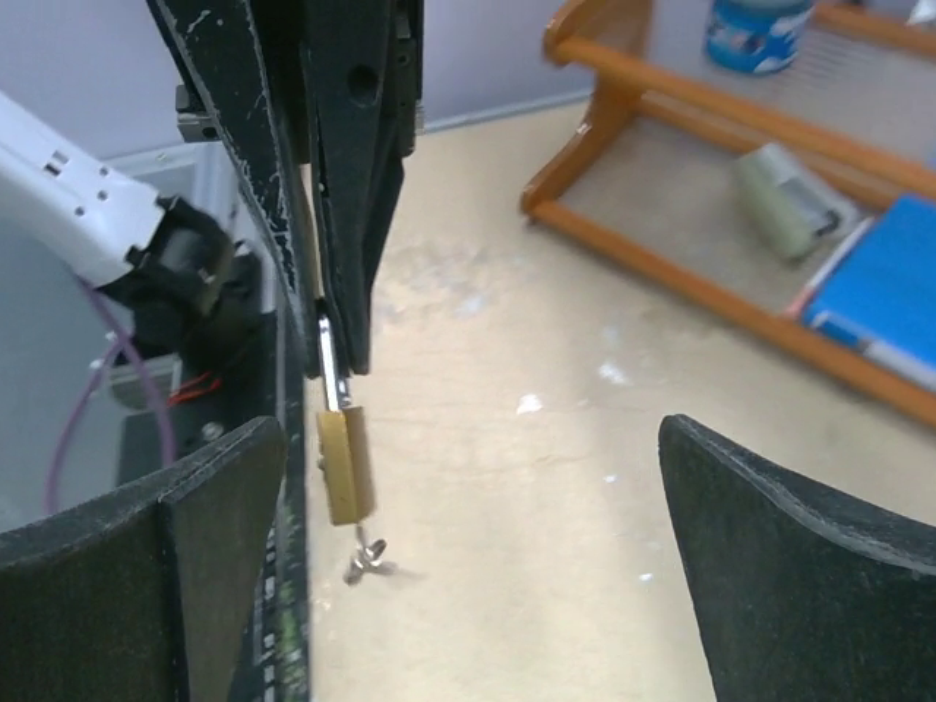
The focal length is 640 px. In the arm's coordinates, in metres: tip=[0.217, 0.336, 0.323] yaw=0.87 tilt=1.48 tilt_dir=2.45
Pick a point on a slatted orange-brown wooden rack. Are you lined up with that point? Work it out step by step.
Slatted orange-brown wooden rack: pixel (876, 176)
Where the gripper would land, going straight down: (531, 649)
Gap right in the picture ~ 0.225 m
Gap up in the picture ~ 0.229 m
Picture right, in the arm's axes = (cos(yaw), sin(yaw)) = (cos(0.87), sin(0.87)) = (0.645, 0.764)
Picture up, in the arm's axes = (-sin(yaw), cos(yaw)) = (-0.764, 0.645)
Move = gap right * picture right + gap up * picture up = 0.225 * (0.645, 0.764) + 0.229 * (-0.764, 0.645) = (-0.030, 0.320) m
Goal = tip + move = (0.217, 0.336) + (-0.030, 0.320) = (0.187, 0.656) m
Distance to move = sqrt((-0.030)**2 + 0.320**2) = 0.321 m
Lined up (within 0.02 m)? 0.321 >= 0.02, so no
